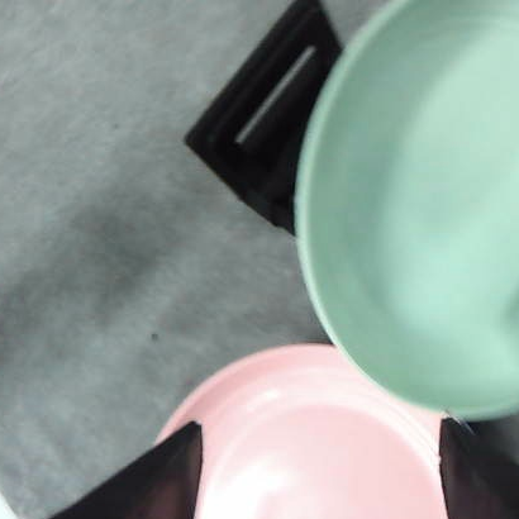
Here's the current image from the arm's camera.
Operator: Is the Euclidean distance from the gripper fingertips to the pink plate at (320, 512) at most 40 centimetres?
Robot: yes
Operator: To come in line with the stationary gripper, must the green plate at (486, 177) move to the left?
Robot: yes
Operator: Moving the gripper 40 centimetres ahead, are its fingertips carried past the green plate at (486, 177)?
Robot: yes
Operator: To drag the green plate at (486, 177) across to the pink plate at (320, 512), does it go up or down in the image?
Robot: down
